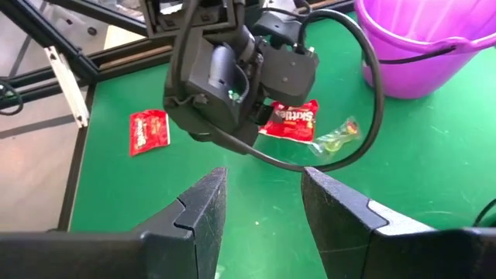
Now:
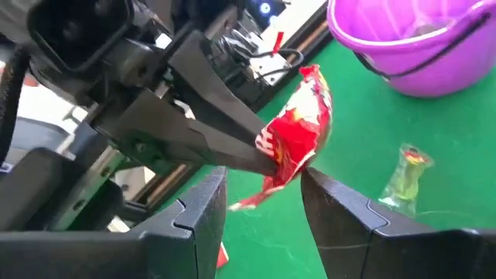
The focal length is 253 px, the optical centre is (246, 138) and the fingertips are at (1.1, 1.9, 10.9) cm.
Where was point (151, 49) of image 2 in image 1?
out of view
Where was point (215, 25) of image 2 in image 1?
out of view
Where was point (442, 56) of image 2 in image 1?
[412, 60]
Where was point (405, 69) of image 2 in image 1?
[385, 58]
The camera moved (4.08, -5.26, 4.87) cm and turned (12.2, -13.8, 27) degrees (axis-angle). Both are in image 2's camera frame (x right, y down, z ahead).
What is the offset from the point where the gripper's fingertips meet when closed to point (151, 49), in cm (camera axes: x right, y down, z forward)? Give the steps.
Match in image 1: out of view, so can't triangulate
Depth by eye ≈ 12.8 cm
Right of the camera = (x − centre x) × depth / focal length = (151 − 246) × 12.8 / 253 = -4.8 cm
Down from the camera = (y − centre y) × depth / focal length = (49 − 138) × 12.8 / 253 = -4.5 cm
Offset = (right, down, depth) − fingertips = (-4.8, -4.5, 12.8) − (1.1, 1.9, 10.9) = (-5.9, -6.4, 1.9) cm
If I closed now, would that point be between the fingertips? no
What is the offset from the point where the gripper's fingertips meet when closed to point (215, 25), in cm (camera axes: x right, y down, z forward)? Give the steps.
Match in image 1: out of view, so can't triangulate
Depth by eye ≈ 16.3 cm
Right of the camera = (x − centre x) × depth / focal length = (215 − 246) × 16.3 / 253 = -2.0 cm
Down from the camera = (y − centre y) × depth / focal length = (25 − 138) × 16.3 / 253 = -7.3 cm
Offset = (right, down, depth) − fingertips = (-2.0, -7.3, 16.3) − (1.1, 1.9, 10.9) = (-3.1, -9.2, 5.4) cm
If I closed now, would that point be between the fingertips? no
